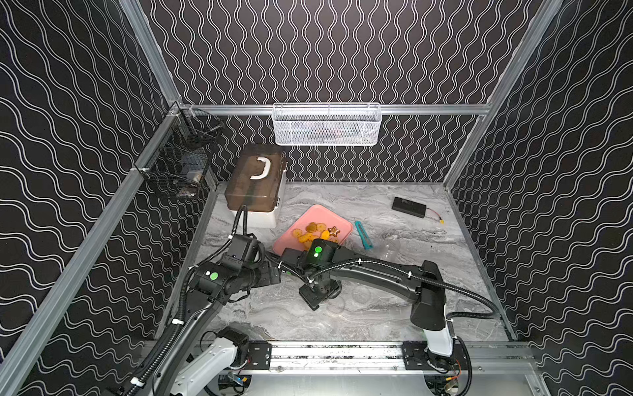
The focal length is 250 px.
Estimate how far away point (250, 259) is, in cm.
57.3
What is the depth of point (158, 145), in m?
0.791
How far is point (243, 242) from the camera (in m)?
0.555
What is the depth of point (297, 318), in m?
0.833
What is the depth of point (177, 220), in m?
0.962
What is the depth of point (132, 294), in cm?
72.5
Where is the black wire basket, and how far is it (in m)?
(176, 160), 0.956 m
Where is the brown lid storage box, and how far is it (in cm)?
(257, 179), 96.3 cm
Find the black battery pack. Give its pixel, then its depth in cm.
(402, 205), 112.0 cm
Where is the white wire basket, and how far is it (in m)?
(316, 121), 0.608 m
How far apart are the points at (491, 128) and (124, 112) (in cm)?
124.7
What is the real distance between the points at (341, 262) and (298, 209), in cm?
64.1
